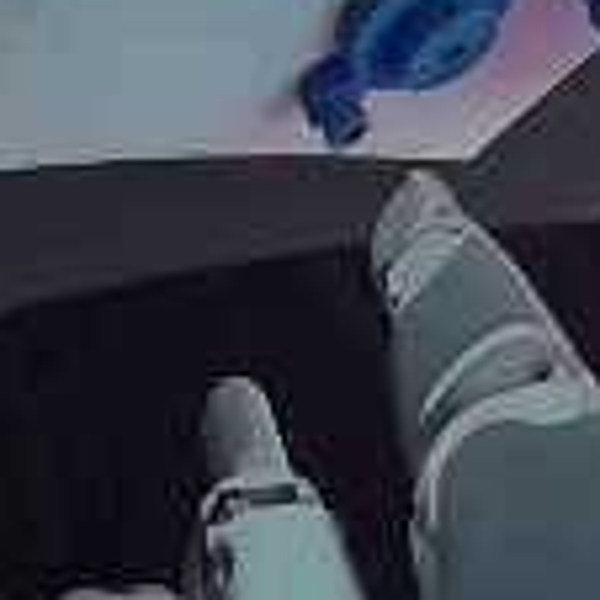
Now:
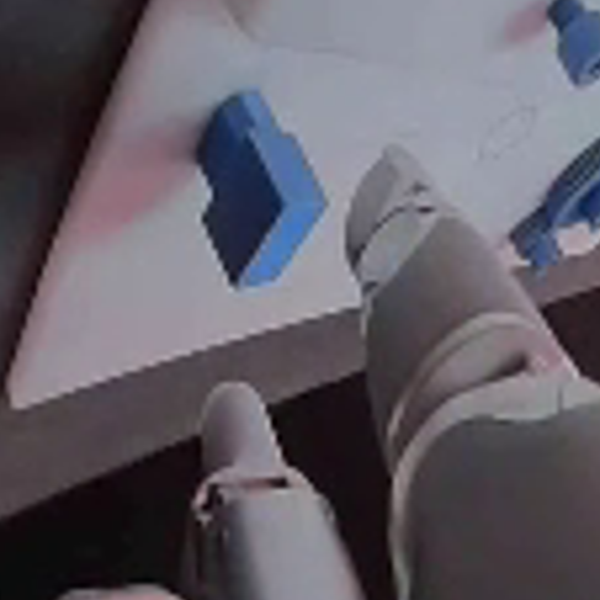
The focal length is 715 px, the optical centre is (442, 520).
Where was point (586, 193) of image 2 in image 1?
[394, 18]
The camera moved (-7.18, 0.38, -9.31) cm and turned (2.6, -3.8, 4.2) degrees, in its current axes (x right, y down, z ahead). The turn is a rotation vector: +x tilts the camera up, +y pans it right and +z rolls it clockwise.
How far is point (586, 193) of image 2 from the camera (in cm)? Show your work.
In image 1: (394, 18)
Lens distortion: too large to triangulate
Depth ≈ 29.2 cm
